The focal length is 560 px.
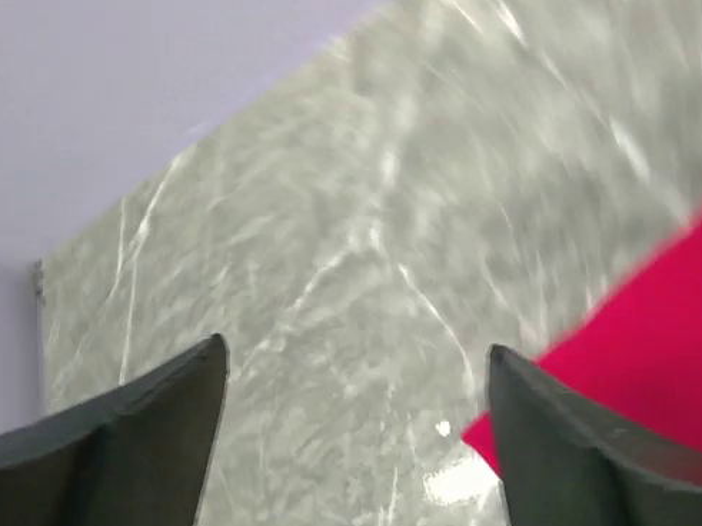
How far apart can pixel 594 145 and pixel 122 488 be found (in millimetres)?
263

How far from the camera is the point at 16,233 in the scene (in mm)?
501

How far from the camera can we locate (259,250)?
38.1 cm

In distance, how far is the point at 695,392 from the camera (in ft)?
0.725

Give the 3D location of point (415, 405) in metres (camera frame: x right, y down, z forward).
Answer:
(0.034, 0.075, 0.291)

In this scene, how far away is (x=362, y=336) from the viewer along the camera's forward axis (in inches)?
12.60

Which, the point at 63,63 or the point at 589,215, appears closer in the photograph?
the point at 589,215

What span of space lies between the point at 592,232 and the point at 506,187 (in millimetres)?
52

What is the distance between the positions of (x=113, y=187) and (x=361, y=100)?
0.771ft

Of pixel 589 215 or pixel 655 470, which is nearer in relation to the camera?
pixel 655 470

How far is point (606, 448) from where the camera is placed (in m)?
0.076

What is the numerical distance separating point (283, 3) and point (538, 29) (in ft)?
0.532

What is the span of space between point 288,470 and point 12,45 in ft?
0.993

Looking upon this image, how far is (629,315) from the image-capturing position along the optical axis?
0.243 m

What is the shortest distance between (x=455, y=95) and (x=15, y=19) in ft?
0.845

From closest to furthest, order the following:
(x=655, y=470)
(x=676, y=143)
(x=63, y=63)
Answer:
(x=655, y=470) → (x=676, y=143) → (x=63, y=63)

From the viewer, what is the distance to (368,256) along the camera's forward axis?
33.3cm

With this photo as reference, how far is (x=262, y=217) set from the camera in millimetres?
387

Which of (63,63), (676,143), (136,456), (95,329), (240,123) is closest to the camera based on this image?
(136,456)

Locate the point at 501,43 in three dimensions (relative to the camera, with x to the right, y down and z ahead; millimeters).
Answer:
(87, -126, 322)

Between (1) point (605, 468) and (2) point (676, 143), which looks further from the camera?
(2) point (676, 143)

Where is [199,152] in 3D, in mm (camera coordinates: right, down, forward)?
(-117, -85, 443)

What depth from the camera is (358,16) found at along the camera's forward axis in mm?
388
